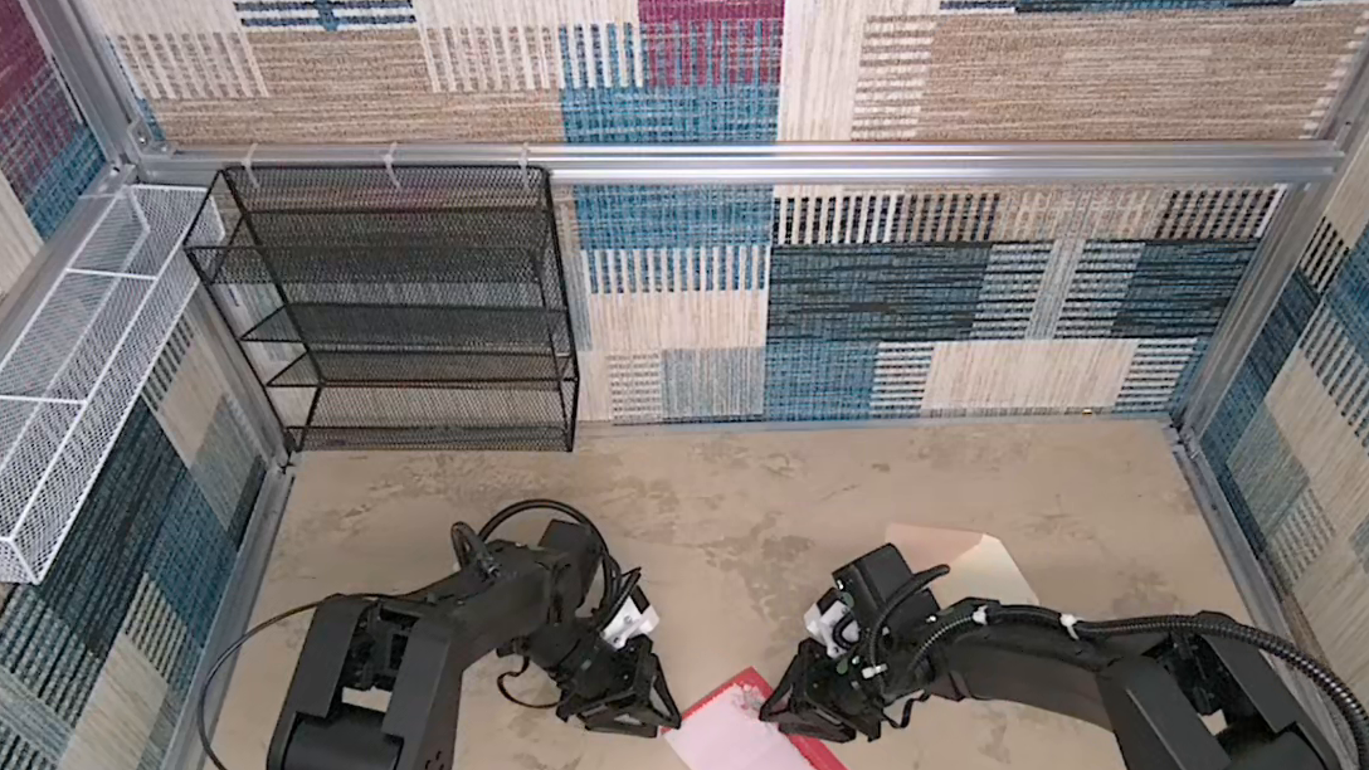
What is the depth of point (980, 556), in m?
1.09
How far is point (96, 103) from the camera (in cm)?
88.6
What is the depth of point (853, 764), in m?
0.93
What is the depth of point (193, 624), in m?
1.07
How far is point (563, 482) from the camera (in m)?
1.17
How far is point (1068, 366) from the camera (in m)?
1.20
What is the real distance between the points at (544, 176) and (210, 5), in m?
0.32
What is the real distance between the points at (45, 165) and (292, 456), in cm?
45.8
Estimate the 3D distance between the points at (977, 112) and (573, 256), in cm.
44.9
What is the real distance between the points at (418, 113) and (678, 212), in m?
0.28
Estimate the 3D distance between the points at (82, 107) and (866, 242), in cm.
78.4
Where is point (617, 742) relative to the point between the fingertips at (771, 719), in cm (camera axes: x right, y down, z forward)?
-15.4, 2.5, 0.5
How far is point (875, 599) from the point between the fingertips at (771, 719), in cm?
20.2
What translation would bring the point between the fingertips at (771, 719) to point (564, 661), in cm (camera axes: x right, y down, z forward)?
-19.3, -7.2, -9.8
